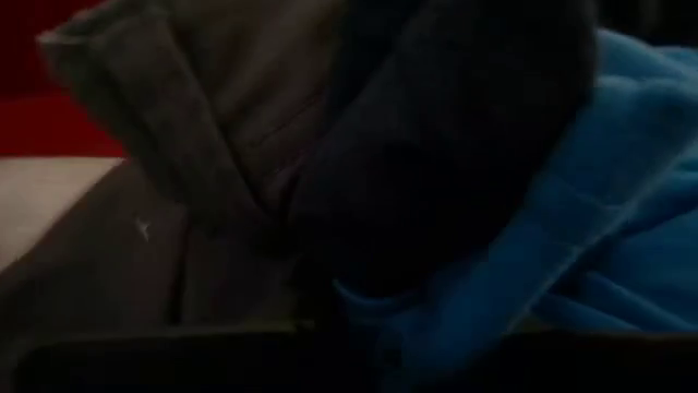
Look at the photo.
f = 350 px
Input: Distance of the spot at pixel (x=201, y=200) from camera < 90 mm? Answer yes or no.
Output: No
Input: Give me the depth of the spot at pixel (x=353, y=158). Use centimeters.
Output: 7.1 cm
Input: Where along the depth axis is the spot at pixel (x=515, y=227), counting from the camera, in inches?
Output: 2.5 in
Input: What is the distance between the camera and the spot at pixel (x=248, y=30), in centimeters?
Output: 10.4 cm
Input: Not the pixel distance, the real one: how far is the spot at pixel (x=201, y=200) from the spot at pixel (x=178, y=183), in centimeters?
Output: 0.8 cm
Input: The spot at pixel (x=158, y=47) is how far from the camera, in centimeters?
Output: 9.2 cm
